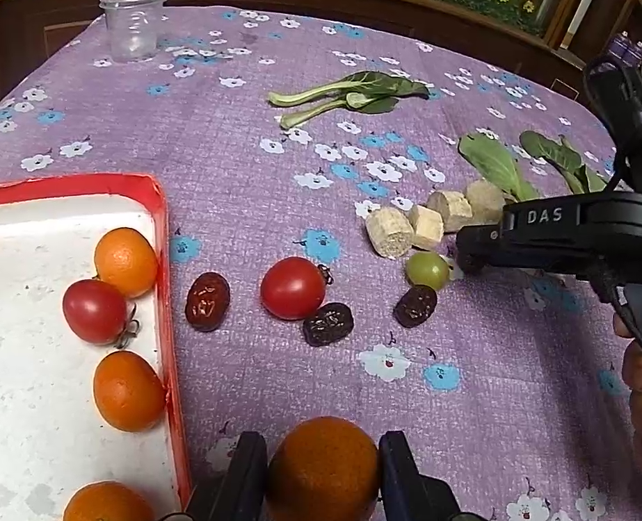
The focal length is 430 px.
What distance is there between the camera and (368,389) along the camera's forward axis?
0.672ft

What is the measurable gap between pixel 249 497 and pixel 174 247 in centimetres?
18.3

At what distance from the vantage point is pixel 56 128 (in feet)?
1.021

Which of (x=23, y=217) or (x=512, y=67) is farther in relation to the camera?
(x=512, y=67)

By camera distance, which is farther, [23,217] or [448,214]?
[448,214]

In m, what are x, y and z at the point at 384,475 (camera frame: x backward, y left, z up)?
(-0.100, -0.017, -0.055)

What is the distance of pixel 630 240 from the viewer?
14.2 cm

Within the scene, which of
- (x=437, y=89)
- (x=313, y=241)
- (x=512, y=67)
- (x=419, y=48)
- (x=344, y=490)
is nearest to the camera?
(x=344, y=490)

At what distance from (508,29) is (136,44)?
1286mm

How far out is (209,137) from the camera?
328mm

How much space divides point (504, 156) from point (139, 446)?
38.9 centimetres

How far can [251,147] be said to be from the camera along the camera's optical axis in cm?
32.8

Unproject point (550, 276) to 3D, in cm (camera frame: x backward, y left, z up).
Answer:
(-29.9, -17.8, -0.6)

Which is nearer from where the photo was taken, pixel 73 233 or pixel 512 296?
pixel 73 233

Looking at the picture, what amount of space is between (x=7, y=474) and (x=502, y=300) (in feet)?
0.982

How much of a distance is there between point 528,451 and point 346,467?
15.3 cm

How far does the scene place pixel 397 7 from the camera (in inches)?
45.46

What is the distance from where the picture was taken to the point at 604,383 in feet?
0.788

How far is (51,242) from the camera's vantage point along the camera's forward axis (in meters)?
0.220

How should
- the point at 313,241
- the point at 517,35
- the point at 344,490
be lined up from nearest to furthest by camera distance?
the point at 344,490 → the point at 313,241 → the point at 517,35

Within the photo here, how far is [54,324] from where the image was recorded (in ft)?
0.608

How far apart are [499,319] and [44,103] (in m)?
0.434

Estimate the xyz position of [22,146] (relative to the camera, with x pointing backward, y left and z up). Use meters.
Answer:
(-0.287, 0.245, 0.107)
